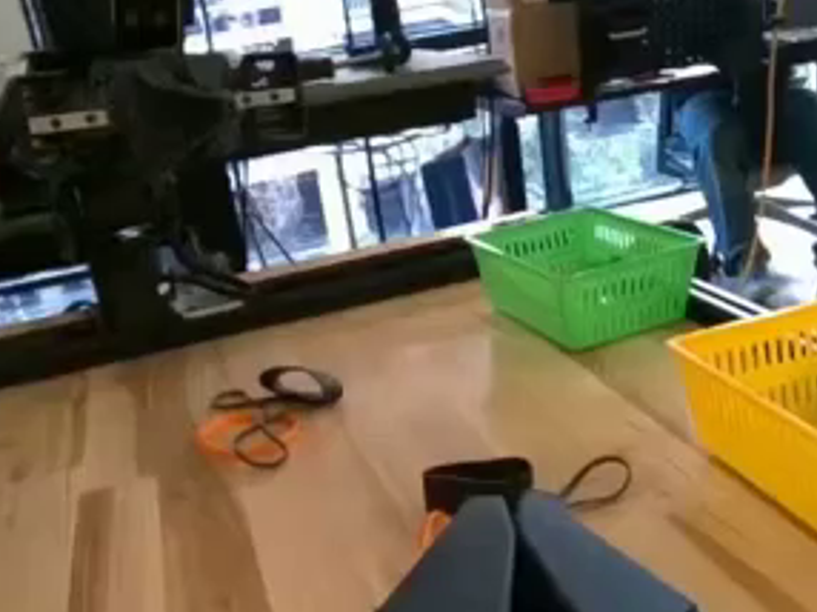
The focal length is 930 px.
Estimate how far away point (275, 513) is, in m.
0.47
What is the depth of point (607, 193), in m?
3.43
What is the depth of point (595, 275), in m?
0.59
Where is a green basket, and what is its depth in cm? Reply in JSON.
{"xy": [612, 275], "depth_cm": 59.2}
